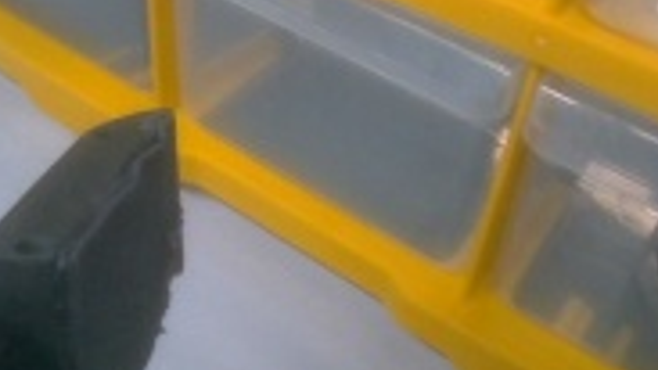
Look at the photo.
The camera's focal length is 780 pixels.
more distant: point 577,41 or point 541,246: Point 541,246.
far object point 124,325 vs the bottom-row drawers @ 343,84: The bottom-row drawers @ 343,84.
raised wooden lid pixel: Not visible.
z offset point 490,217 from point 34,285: 13.4 centimeters.
